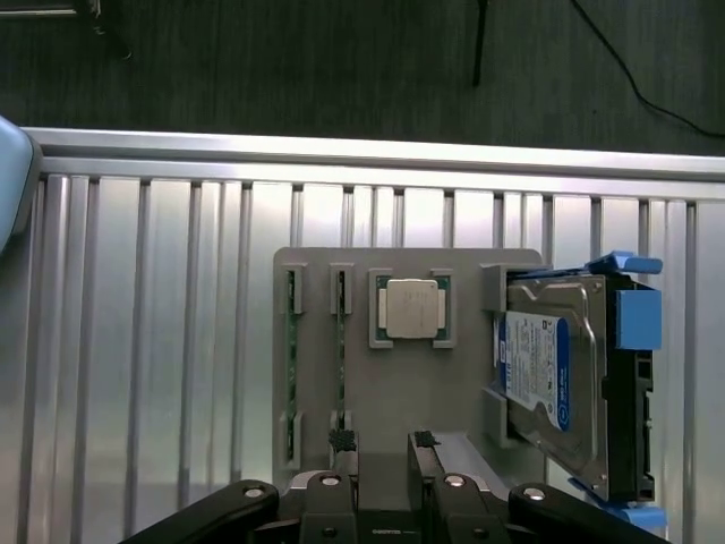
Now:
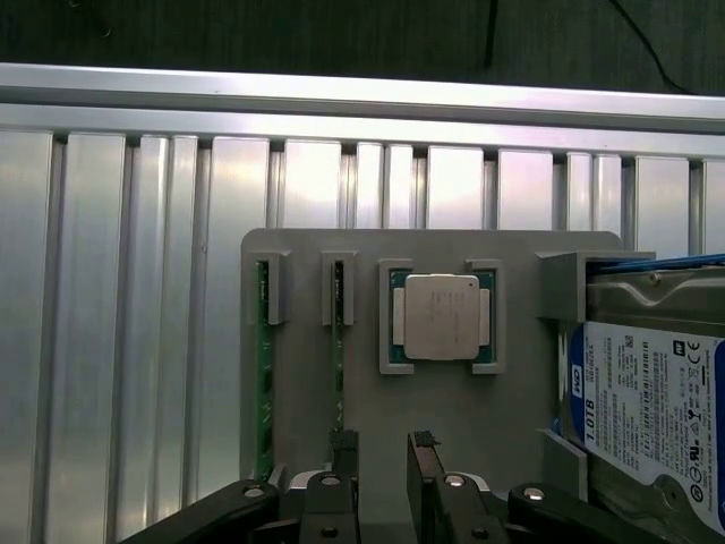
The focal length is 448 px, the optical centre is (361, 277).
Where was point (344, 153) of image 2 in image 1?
[345, 192]
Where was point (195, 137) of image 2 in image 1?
[239, 182]
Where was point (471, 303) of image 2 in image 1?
[432, 299]
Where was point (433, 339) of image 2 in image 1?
[406, 323]
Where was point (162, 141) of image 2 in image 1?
[216, 185]
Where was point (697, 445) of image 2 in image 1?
[550, 380]
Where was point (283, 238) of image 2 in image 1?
[303, 254]
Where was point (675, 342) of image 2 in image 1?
[543, 321]
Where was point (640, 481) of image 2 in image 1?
[529, 409]
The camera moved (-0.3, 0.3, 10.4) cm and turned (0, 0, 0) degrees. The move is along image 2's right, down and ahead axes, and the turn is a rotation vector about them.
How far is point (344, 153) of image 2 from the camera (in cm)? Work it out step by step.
Same point in image 1: (345, 192)
Lens distortion: small
With the camera's turn undone = (345, 192) rotated by (0, 0, 0) degrees = (345, 192)
Shift in y = 192 - 153 = 39 px
Pixels from centre = 192 - 277 = -85 px
Depth = (focal length * move down - pixels from centre * move ahead) / shift = (448 * 0.3 - (-85) * 10.4) / 39 = (134.4 - (-884)) / 39 = 1018.4 / 39 = 26.1 cm
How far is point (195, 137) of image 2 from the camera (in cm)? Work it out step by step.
Same point in image 1: (239, 182)
Lens distortion: small
With the camera's turn undone = (239, 182) rotated by (0, 0, 0) degrees = (239, 182)
Shift in y = 182 - 137 = 45 px
Pixels from centre = 182 - 277 = -95 px
Depth = (focal length * move down - pixels from centre * move ahead) / shift = (448 * 0.3 - (-95) * 10.4) / 45 = (134.4 - (-988)) / 45 = 1122.4 / 45 = 24.9 cm
